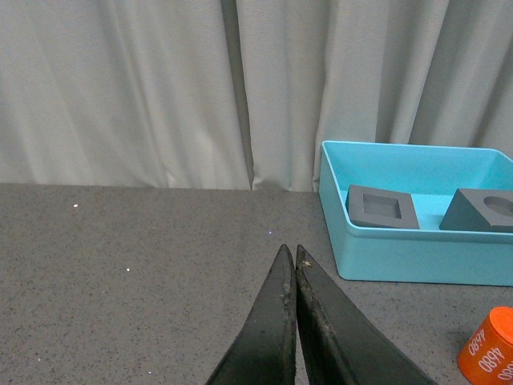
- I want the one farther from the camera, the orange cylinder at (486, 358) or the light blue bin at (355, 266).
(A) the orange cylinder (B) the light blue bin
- (B) the light blue bin
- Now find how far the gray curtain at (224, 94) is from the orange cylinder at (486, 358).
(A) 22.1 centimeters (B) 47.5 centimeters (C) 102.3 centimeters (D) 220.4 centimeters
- (B) 47.5 centimeters
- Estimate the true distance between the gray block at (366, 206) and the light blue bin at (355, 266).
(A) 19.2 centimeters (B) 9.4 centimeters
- (B) 9.4 centimeters
